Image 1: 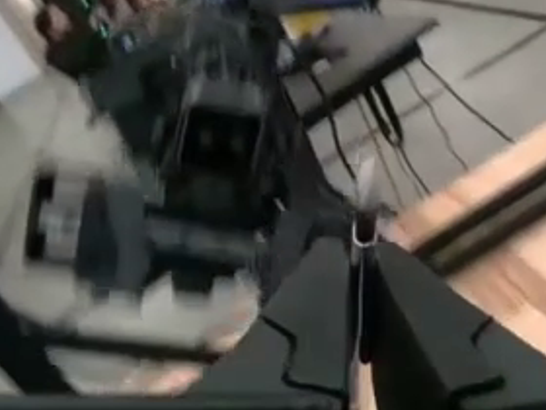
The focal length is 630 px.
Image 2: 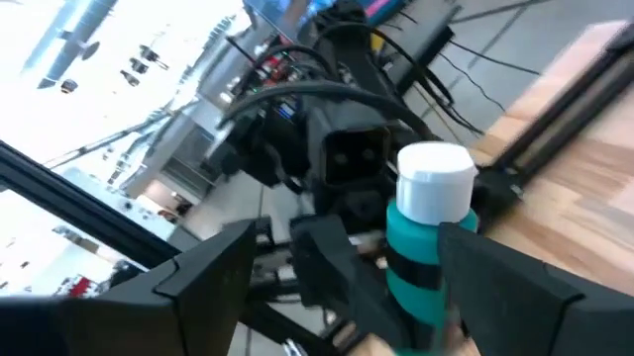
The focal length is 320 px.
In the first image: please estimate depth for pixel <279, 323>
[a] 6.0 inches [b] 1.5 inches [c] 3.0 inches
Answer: [c] 3.0 inches
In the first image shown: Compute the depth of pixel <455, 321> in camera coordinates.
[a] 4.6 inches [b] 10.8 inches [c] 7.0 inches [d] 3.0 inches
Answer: [d] 3.0 inches
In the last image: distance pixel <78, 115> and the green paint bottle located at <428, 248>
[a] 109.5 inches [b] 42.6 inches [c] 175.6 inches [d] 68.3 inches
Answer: [c] 175.6 inches
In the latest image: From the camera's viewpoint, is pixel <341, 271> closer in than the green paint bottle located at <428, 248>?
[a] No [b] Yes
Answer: [a] No
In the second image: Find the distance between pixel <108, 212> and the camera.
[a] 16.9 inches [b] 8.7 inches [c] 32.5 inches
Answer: [a] 16.9 inches
